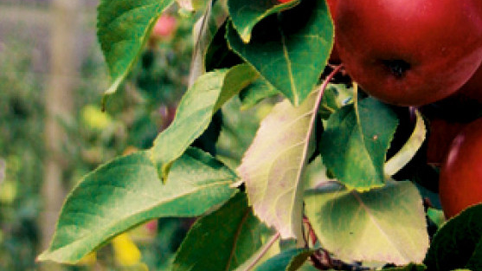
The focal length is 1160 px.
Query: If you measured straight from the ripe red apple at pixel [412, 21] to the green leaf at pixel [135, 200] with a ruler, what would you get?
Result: 163 mm
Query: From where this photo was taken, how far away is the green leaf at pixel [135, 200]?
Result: 534 mm
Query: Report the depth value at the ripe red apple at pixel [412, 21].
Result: 474 mm
